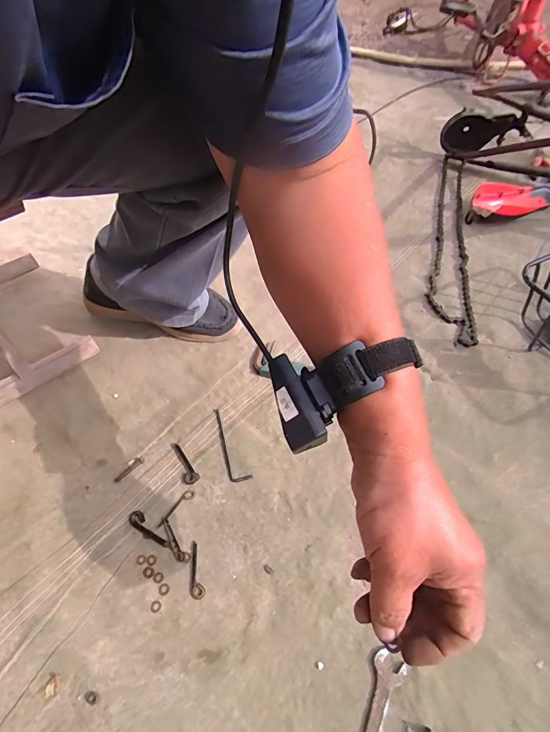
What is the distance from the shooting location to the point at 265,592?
0.45m

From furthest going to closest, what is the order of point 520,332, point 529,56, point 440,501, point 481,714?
point 529,56 → point 520,332 → point 481,714 → point 440,501

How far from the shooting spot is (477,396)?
578 millimetres

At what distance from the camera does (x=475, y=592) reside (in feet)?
0.78

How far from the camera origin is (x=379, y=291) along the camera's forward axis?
267 mm

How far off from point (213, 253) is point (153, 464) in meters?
0.29

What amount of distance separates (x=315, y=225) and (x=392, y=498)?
0.18m

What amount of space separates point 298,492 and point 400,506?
0.29 metres

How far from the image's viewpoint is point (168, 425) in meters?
0.57

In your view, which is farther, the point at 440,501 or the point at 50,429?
the point at 50,429

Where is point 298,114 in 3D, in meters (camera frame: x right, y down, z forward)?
(0.013, -0.140, 0.219)

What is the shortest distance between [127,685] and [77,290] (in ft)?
1.99

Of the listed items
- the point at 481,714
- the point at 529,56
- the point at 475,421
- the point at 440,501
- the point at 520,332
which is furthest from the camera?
the point at 529,56

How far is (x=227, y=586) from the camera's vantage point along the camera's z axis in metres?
0.46

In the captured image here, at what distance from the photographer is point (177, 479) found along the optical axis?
1.744 feet

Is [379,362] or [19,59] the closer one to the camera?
[19,59]

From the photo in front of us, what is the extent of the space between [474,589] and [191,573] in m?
0.34

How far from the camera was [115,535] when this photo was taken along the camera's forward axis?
0.49 m

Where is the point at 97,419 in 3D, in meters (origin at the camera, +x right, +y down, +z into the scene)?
(-0.258, 0.079, 0.578)

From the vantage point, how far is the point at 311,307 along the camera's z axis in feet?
0.92

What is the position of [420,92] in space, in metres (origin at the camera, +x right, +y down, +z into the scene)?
(0.431, -0.808, 1.170)

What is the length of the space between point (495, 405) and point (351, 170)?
441 mm

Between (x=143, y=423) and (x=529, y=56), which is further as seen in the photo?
(x=529, y=56)
